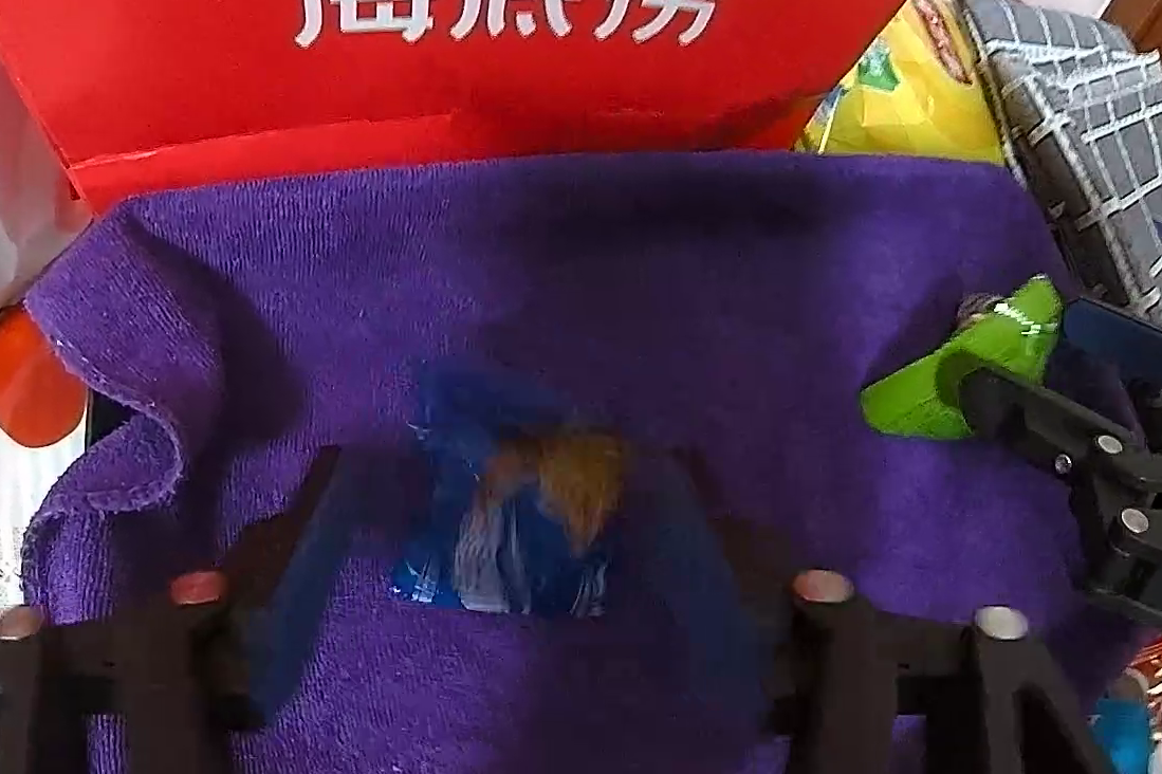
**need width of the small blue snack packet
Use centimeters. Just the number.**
4.3

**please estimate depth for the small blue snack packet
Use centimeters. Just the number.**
14.1

